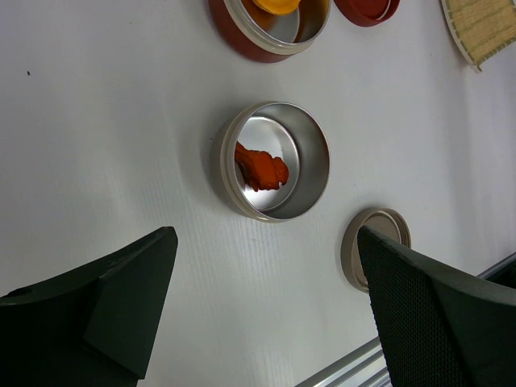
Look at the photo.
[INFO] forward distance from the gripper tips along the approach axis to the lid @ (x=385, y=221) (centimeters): 16.9
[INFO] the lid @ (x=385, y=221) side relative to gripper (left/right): right
